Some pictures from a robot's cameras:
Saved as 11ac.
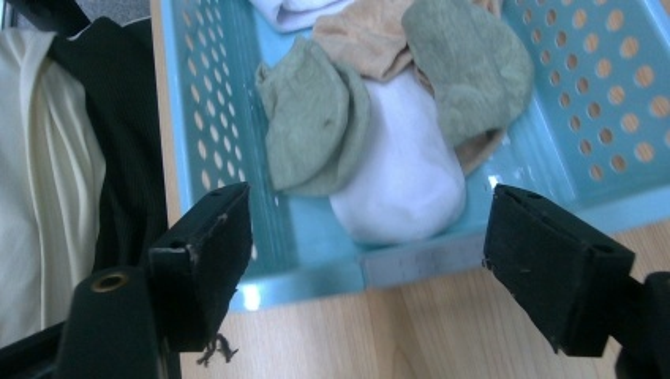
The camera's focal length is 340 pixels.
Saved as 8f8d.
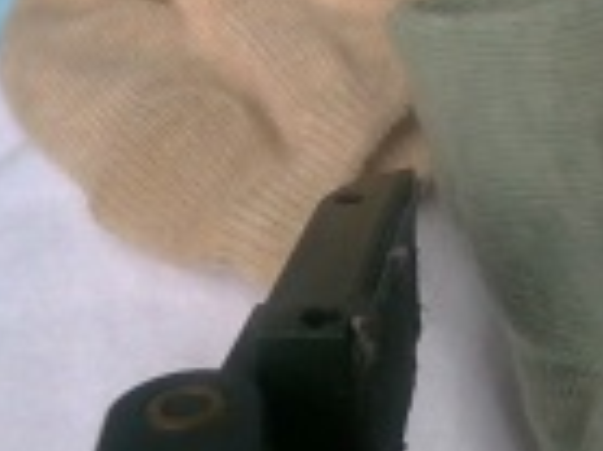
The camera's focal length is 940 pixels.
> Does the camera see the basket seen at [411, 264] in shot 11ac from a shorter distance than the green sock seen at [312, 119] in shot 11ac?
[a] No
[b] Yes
b
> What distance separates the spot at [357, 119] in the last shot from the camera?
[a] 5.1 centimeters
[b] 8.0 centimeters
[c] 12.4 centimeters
c
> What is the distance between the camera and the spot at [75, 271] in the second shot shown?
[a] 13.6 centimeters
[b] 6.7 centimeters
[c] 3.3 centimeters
a
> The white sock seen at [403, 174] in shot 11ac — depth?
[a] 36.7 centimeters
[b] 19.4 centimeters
b
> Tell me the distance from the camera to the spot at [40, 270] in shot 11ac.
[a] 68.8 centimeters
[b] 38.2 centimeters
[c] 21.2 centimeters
c
